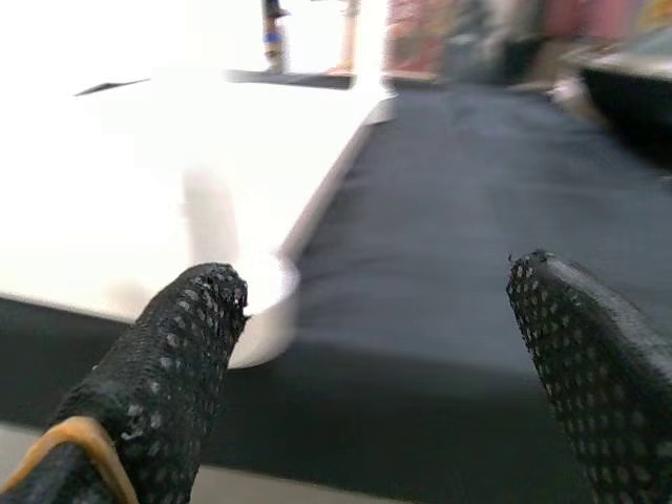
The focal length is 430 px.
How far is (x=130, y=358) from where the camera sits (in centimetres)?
6.2

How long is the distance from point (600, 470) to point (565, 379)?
1.4cm

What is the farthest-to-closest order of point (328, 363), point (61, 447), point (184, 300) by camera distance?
1. point (328, 363)
2. point (184, 300)
3. point (61, 447)

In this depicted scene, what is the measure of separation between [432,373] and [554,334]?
10.2 centimetres

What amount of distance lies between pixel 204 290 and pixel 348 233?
0.625ft

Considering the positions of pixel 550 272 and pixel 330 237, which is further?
pixel 330 237

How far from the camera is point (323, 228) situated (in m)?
0.275

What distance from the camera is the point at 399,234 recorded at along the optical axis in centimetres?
26.6

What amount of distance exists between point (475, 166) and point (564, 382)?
1.063 feet

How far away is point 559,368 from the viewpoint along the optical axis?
0.076 m

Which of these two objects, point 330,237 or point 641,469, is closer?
point 641,469

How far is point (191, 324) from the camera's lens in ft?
0.242

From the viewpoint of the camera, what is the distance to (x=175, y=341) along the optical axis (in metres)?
0.068

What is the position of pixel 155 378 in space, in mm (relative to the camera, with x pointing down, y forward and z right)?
(19, 61, -26)

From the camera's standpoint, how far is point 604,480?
6.4cm

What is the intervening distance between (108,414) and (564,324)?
0.073 m

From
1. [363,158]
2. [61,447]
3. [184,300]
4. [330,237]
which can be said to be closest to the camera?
[61,447]

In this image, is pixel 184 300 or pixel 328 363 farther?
pixel 328 363

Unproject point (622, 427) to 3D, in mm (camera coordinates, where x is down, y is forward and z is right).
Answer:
(26, 62, 42)

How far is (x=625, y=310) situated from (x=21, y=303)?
23.8 cm

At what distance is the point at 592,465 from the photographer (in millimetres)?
67

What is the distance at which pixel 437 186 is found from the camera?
0.333 m

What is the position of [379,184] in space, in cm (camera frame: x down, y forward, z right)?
(-5.0, 34.0, 3.5)
